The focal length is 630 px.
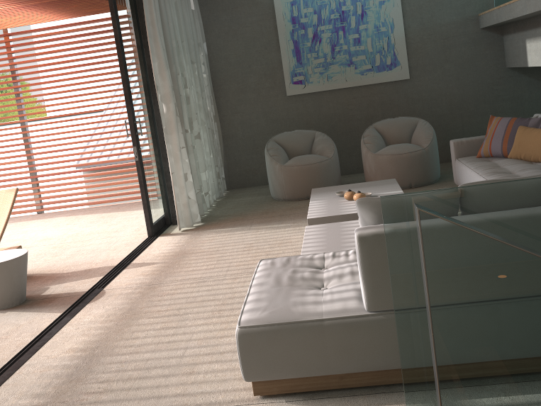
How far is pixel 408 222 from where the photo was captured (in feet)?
7.63

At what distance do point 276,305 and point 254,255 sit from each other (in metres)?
2.41

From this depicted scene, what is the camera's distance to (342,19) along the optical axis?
8473mm

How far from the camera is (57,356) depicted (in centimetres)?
389

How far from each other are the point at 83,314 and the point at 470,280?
10.1 ft

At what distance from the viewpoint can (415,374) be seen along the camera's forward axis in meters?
2.44

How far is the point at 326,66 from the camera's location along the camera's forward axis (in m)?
8.63

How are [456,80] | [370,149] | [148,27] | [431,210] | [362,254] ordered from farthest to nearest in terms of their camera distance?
[456,80], [370,149], [148,27], [362,254], [431,210]

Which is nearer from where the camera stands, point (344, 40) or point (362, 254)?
point (362, 254)

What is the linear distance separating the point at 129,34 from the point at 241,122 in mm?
2538

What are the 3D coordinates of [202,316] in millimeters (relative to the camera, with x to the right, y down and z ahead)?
(-447, 742, 4192)

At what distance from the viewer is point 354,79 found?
8.62 metres

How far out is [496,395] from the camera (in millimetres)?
2429

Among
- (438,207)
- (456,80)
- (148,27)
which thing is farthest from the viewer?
(456,80)

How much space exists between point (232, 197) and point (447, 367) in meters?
6.20

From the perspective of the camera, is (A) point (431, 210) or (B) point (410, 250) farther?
(B) point (410, 250)

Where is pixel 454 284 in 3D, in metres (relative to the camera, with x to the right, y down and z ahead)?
(0.69, 0.30, 2.36)

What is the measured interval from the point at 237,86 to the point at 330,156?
1.98 meters

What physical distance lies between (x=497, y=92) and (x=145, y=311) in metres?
6.12

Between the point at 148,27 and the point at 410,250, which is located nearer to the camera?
the point at 410,250

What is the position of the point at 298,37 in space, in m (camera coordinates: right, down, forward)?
(0.40, -2.30, 8.58)

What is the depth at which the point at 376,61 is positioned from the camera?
8.54 meters

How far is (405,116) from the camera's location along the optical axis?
7965 millimetres
